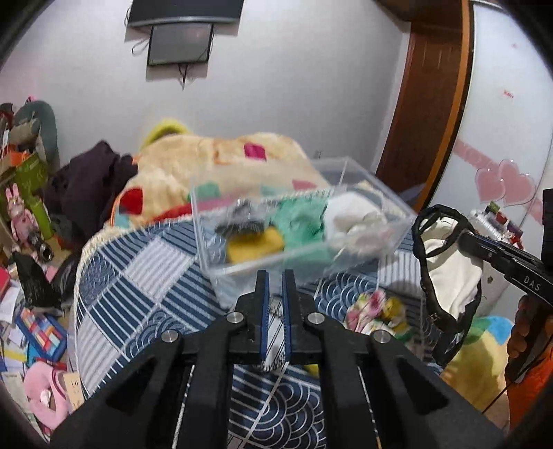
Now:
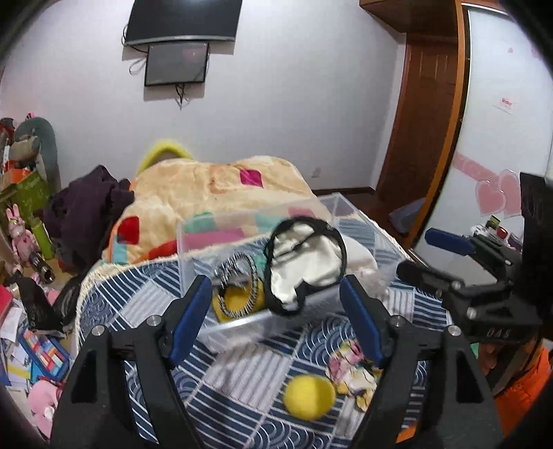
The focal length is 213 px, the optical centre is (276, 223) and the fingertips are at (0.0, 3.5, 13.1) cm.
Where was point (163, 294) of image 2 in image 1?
[170, 251]
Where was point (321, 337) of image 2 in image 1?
[336, 291]
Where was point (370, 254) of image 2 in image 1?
[380, 214]
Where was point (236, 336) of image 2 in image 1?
[246, 286]
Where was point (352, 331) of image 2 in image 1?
[367, 286]
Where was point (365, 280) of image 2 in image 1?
[378, 237]
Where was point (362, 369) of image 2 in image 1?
[380, 324]
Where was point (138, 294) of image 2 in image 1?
[143, 252]
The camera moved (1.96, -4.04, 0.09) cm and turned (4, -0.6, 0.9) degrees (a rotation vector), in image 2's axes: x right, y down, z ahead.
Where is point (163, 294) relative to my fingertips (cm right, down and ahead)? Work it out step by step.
Match in image 1: (170, 251)
Lens distortion: too large to triangulate
Depth by eye ≈ 24.8 cm
Right of the camera ≈ -15.3 cm
Down from the camera ≈ 9.6 cm
Offset = (right, down, depth) - fingertips = (-15.3, 9.6, 24.8) - (0.0, 3.5, 13.1) = (-15.3, 6.1, 11.7) cm
Would closing now pinch that exact spot? no
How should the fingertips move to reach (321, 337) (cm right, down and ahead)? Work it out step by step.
Match in image 1: (336, 291)
Lens distortion: too large to triangulate
Depth by eye ≈ 22.1 cm
Right of the camera ≈ 5.3 cm
Down from the camera ≈ 13.5 cm
Offset = (right, down, depth) - fingertips = (5.3, 13.5, 22.1) - (0.0, 3.5, 13.1) = (5.3, 10.0, 9.0) cm
Would closing now pinch that exact spot? no
